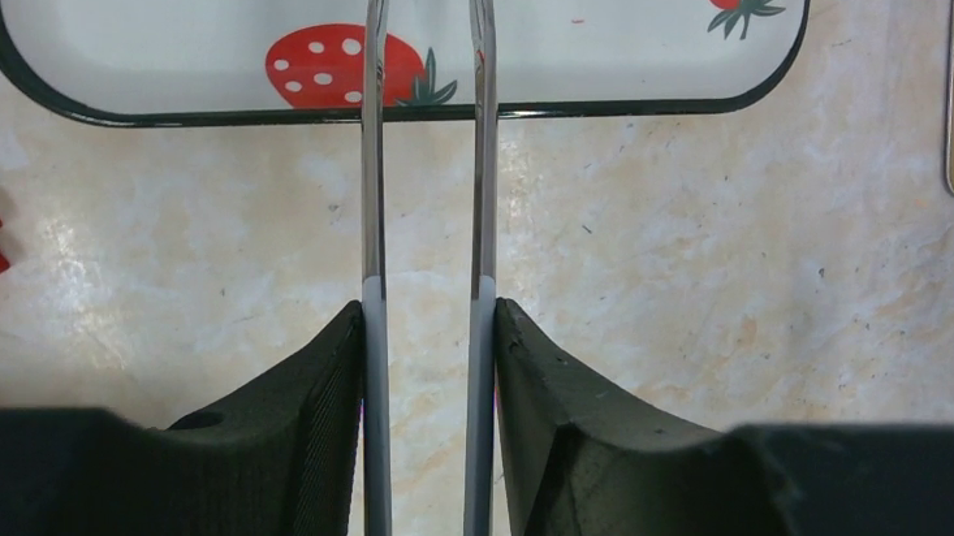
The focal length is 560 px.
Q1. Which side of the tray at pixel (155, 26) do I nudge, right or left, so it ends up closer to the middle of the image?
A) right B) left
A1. B)

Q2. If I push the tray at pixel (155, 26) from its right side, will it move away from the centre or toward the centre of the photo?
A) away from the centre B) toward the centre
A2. A)

